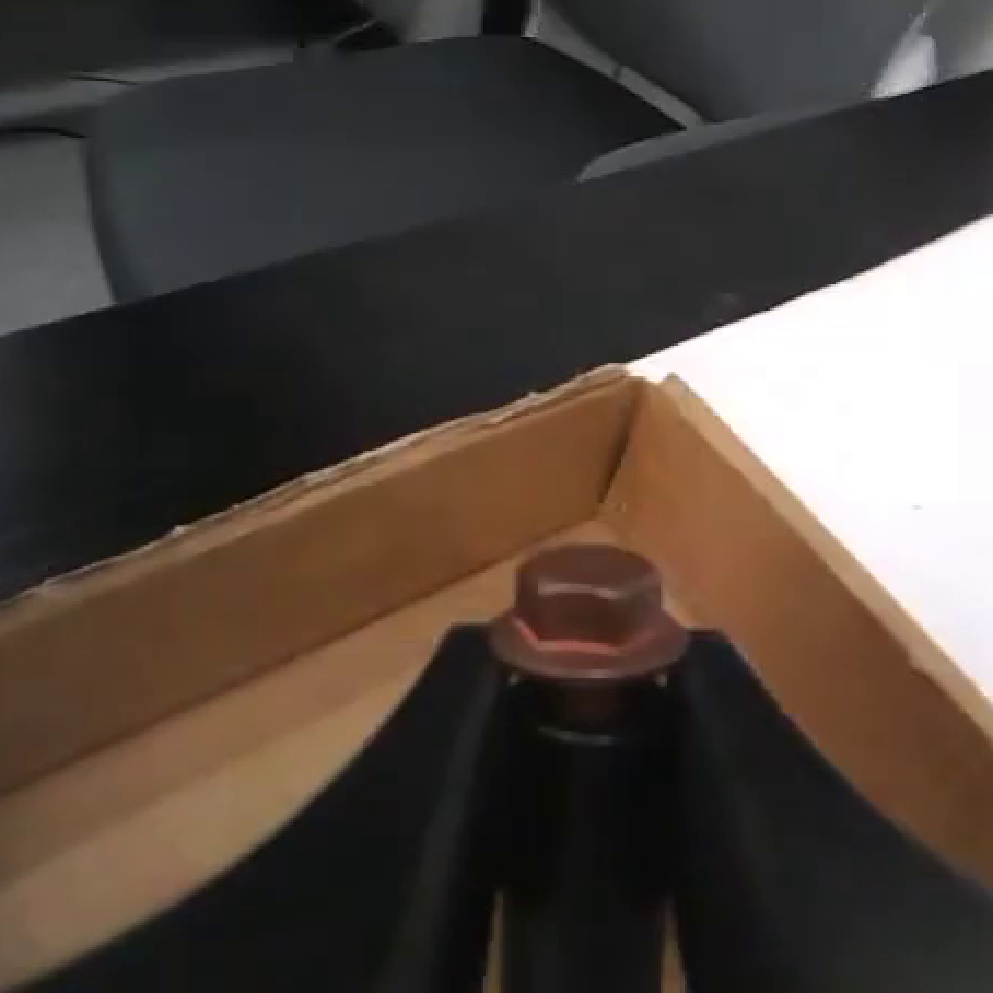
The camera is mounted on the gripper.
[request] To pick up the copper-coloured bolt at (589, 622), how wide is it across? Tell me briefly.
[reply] 1.6cm wide.
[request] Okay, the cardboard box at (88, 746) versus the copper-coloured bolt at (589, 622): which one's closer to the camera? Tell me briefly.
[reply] The copper-coloured bolt is closest.
